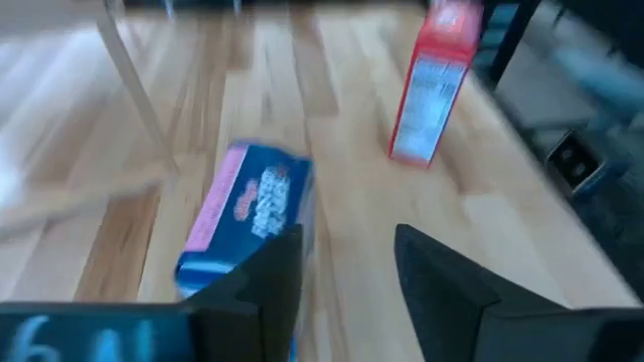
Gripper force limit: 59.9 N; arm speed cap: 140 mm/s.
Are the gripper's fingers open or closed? The gripper's fingers are open, with a gap between them.
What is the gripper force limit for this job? The gripper force limit is 59.9 N.
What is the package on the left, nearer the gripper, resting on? The wooden tabletop
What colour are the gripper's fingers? The gripper's fingers are black.
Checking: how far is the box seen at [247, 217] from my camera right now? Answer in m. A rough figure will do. Along the camera's viewing axis, the box seen at [247, 217] is 0.12 m out.
